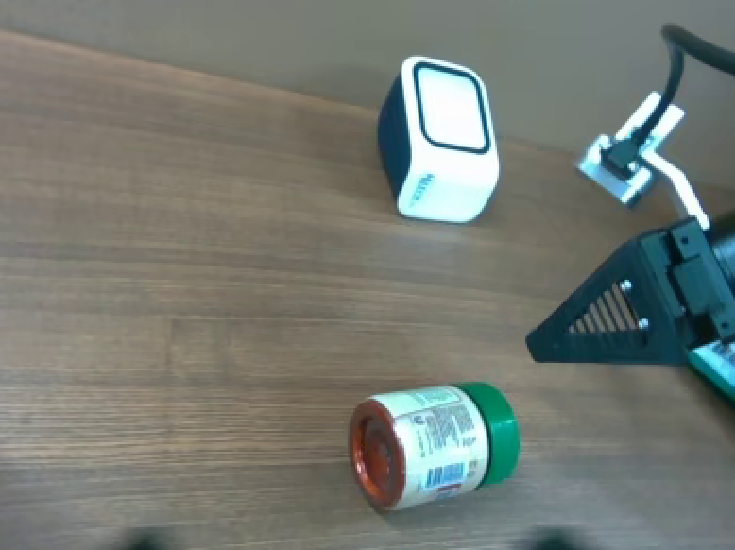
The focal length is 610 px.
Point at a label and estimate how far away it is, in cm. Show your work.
Location: (441, 433)
Endpoints: (425, 389), (444, 497)
Size in the image = √((444 − 425)² + (497 − 389)²) = 110 px
Real size ≈ 6.2 cm
Distance = focal length × real size / size in the image = 610 × 6.2 / 110 = 34.4 cm
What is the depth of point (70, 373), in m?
0.351
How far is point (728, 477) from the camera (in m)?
0.504
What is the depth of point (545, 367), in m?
0.499
